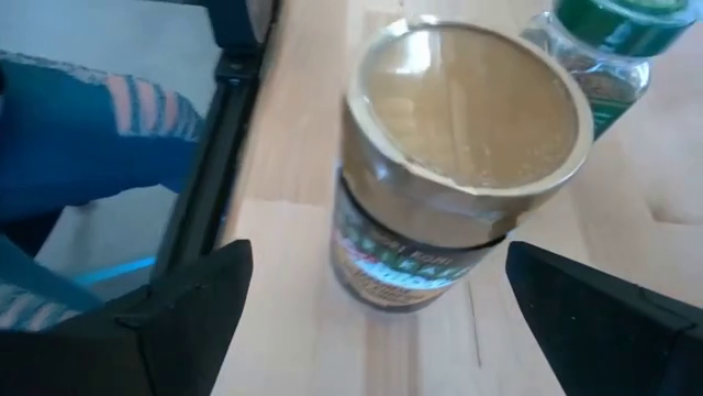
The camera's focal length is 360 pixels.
[request] Sorting items by how far they are from the camera, farthest first, does the spice jar near [601, 34] come after the tan-lidded jar near [467, 139]? Return JSON.
[reply] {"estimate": "no"}
[request] To move the tan-lidded jar near [467, 139] off the picture by the shortest route, should it be slid right or left? Return JSON.
[reply] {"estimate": "right"}
[request] If the only one of the spice jar near [601, 34] and the tan-lidded jar near [467, 139] left unmoved is the one nearest the lens, is the tan-lidded jar near [467, 139] left unmoved? Return JSON.
[reply] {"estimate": "yes"}
[request] To get the spice jar near [601, 34] sliding away from the tan-lidded jar near [467, 139], which side of it do I hit, left or right, camera view? Return JSON.
[reply] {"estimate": "left"}
